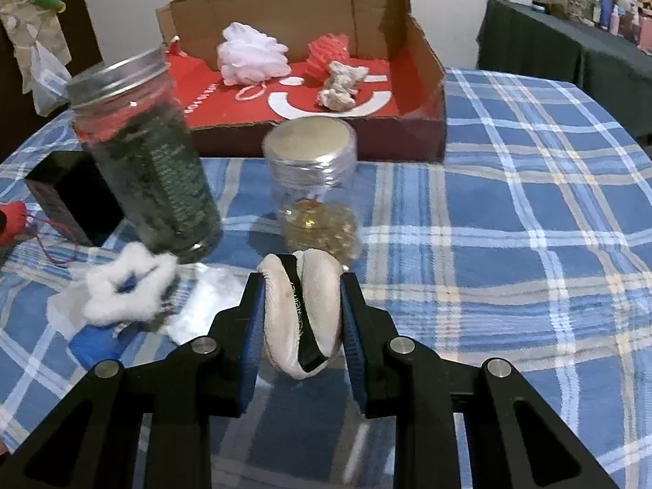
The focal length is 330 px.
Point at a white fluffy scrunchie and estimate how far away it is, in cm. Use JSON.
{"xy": [301, 319], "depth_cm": 10.7}
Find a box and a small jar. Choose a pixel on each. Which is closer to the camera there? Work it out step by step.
Box: pixel (365, 3), depth ~ 37.6 cm
Small jar: pixel (309, 153), depth ~ 13.0 cm
Depths: 13.0 < 37.6
Closer to the camera: small jar
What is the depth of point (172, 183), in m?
0.16
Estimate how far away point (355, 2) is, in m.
0.38
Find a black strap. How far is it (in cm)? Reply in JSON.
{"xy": [309, 357], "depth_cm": 9.9}
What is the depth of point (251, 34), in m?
0.38
